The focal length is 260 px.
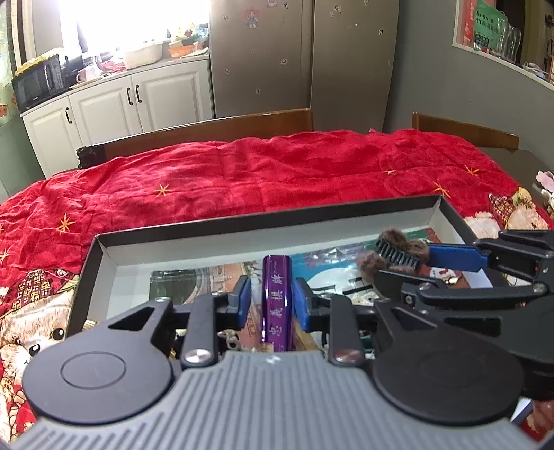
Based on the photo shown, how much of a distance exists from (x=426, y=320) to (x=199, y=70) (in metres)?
1.50

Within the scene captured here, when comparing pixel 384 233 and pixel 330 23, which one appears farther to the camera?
pixel 330 23

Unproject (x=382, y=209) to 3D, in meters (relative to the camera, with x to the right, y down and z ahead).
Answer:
(0.094, -0.009, 0.211)

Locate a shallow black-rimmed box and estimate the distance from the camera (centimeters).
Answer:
(103, 249), 17.6 centimeters

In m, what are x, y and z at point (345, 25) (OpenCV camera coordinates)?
(0.321, -0.882, 0.891)

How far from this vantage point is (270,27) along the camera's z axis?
2.812 ft

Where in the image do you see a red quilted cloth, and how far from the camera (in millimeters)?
[277, 172], 301 millimeters

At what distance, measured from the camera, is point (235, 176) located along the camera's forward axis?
29.5 centimetres

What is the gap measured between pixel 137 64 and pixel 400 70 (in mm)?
1474

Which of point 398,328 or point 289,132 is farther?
point 289,132

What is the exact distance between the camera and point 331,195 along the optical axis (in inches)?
10.68

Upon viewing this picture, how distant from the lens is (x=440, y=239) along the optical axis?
0.21m

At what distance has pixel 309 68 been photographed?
101.3 cm

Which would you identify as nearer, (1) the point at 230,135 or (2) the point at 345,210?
(2) the point at 345,210

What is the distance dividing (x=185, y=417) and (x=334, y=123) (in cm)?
133.1

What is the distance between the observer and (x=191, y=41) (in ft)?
3.92

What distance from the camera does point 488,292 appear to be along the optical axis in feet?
0.27

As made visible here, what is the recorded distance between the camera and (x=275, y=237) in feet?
0.66

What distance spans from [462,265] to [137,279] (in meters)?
0.24
